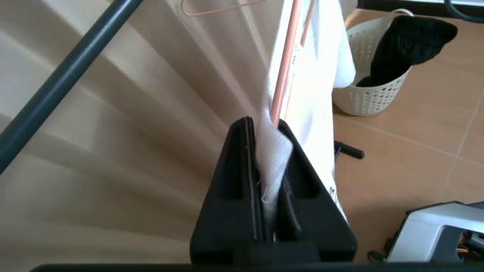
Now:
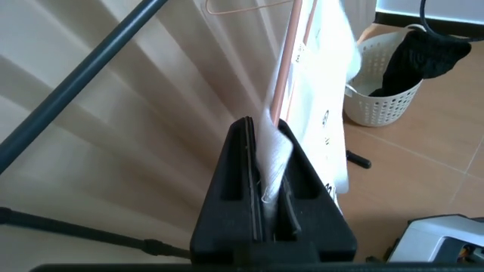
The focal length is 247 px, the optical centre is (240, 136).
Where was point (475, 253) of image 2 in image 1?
[472, 238]
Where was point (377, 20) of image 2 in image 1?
[361, 5]
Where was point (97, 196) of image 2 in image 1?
[83, 222]
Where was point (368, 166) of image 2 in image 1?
[361, 157]
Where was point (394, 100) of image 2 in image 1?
[384, 89]
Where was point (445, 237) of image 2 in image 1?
[444, 226]
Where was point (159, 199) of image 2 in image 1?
[151, 213]
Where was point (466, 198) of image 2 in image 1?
[460, 181]
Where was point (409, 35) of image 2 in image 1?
[396, 20]
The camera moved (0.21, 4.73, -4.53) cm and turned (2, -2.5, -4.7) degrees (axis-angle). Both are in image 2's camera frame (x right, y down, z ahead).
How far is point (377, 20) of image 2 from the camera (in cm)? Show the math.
Match in image 1: (361, 5)
Lens distortion: small
Corrected for the turn = (361, 5) rotated by (-2, 2.5, 4.7) degrees = (383, 24)
Parallax in x = 383 - 377 = 6 px, too small to triangulate
Estimated depth ~ 174.2 cm
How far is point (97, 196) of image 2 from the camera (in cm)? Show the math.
Match in image 1: (83, 222)
Lens distortion: small
Corrected for the turn = (83, 222) rotated by (-2, 2.5, 4.7) degrees = (89, 217)
Parallax in y = 217 - 196 = 21 px
Pixels from centre = 217 - 136 = 81 px
Depth = (focal length * move down - pixels from centre * move ahead) / parallax = (247 * 4.73 - 81 * (-4.53)) / 21 = (1168.31 - (-366.93)) / 21 = 1535.24 / 21 = 73.1 cm
